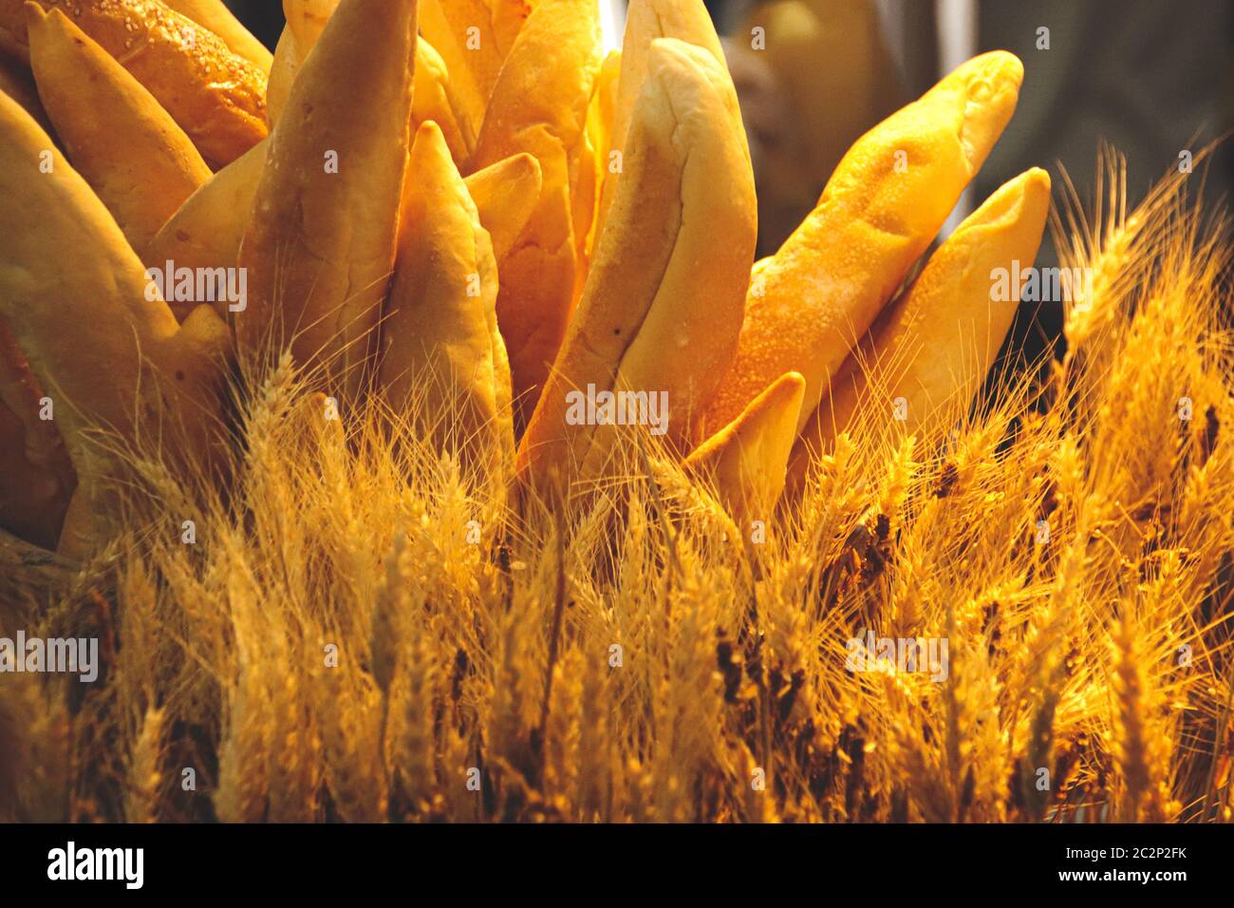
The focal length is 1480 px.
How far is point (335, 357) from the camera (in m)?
0.76
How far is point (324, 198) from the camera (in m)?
0.74
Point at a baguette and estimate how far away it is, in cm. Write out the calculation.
Pixel: (659, 268)
Opposite edges: (592, 476), (719, 65)
Span in the image = sqrt((719 - 592)**2 + (476 - 65)**2) = 430 px
True span ~ 22.0 cm
Distance = focal length * true span / span in the image = 1480 * 22.0 / 430 = 75.7 cm
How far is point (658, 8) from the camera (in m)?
0.80
